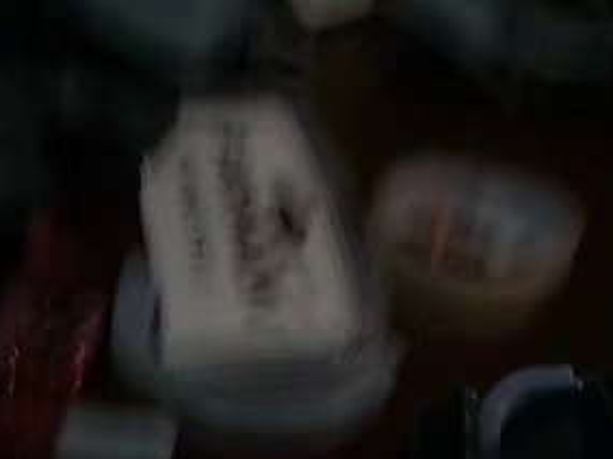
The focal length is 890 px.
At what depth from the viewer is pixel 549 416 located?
0.333 feet

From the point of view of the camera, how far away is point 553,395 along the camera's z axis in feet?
0.33

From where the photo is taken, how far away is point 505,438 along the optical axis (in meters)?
0.10

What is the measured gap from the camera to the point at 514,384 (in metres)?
0.10
